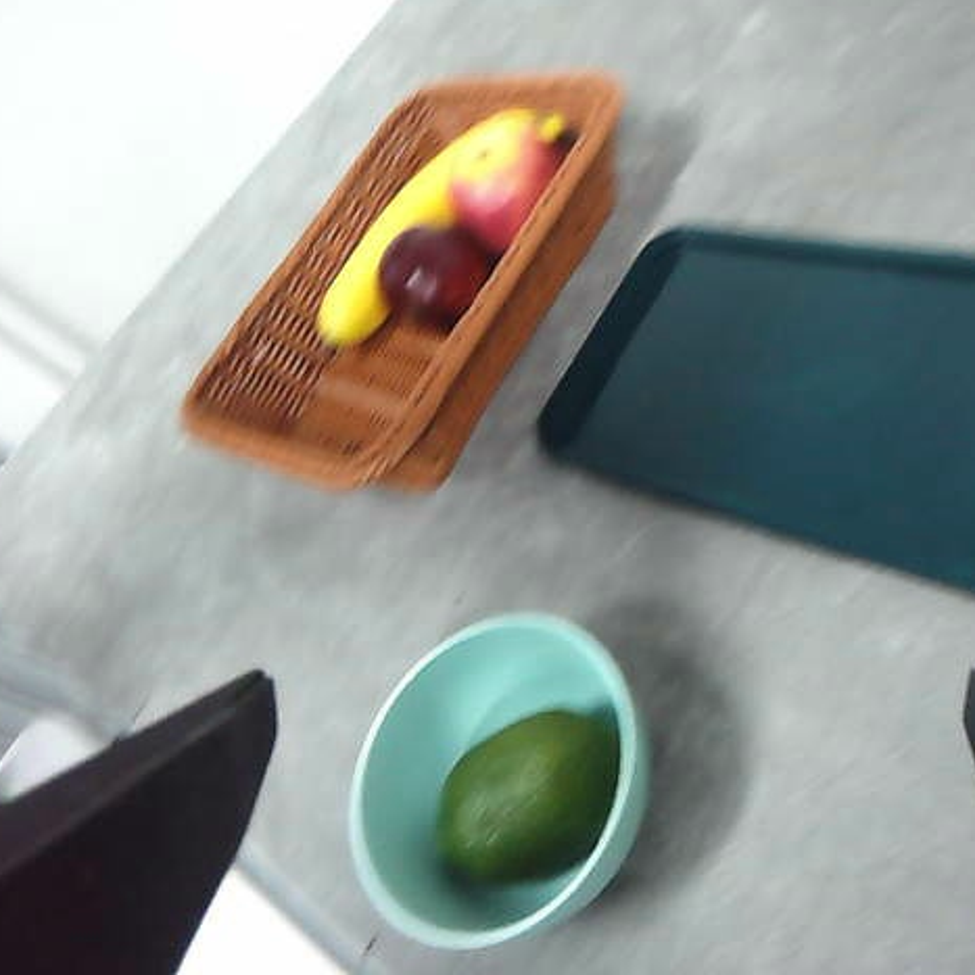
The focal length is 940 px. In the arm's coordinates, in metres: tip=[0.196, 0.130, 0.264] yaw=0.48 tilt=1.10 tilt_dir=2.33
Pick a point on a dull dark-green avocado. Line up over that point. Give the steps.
Dull dark-green avocado: pixel (531, 794)
Going straight down, the gripper lands: below the image
Offset right in the image ~ -0.136 m
Offset up in the image ~ 0.066 m
Image right, in the arm's axes = (cos(yaw), sin(yaw)) = (cos(0.48), sin(0.48)) = (0.887, 0.462)
Image up, in the arm's axes = (-sin(yaw), cos(yaw)) = (-0.462, 0.887)
Move = offset right * image right + offset up * image up = -0.136 * (0.887, 0.462) + 0.066 * (-0.462, 0.887) = (-0.151, -0.004) m
Target = tip + move = (0.196, 0.130) + (-0.151, -0.004) = (0.045, 0.126) m
Length of the move = sqrt((-0.151)**2 + (-0.004)**2) = 0.151 m
Lined up to begin with (within 0.02 m)? 0.151 >= 0.02, so no
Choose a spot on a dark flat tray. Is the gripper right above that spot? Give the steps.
Dark flat tray: pixel (875, 401)
Going straight down, the gripper lands: below the image
Offset right in the image ~ 0.009 m
Offset up in the image ~ 0.233 m
Image right, in the arm's axes = (cos(yaw), sin(yaw)) = (cos(0.48), sin(0.48)) = (0.887, 0.462)
Image up, in the arm's axes = (-sin(yaw), cos(yaw)) = (-0.462, 0.887)
Move = offset right * image right + offset up * image up = 0.009 * (0.887, 0.462) + 0.233 * (-0.462, 0.887) = (-0.100, 0.211) m
Target = tip + move = (0.196, 0.130) + (-0.100, 0.211) = (0.096, 0.341) m
Length of the move = sqrt((-0.100)**2 + 0.211**2) = 0.233 m
Lined up (within 0.02 m)? 0.233 >= 0.02, so no
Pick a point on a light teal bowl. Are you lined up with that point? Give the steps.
Light teal bowl: pixel (399, 775)
Going straight down, the gripper lands: below the image
Offset right in the image ~ -0.202 m
Offset up in the image ~ 0.085 m
Image right, in the arm's axes = (cos(yaw), sin(yaw)) = (cos(0.48), sin(0.48)) = (0.887, 0.462)
Image up, in the arm's axes = (-sin(yaw), cos(yaw)) = (-0.462, 0.887)
Move = offset right * image right + offset up * image up = -0.202 * (0.887, 0.462) + 0.085 * (-0.462, 0.887) = (-0.218, -0.018) m
Target = tip + move = (0.196, 0.130) + (-0.218, -0.018) = (-0.022, 0.112) m
Length of the move = sqrt((-0.218)**2 + (-0.018)**2) = 0.219 m
Lined up (within 0.02 m)? 0.219 >= 0.02, so no
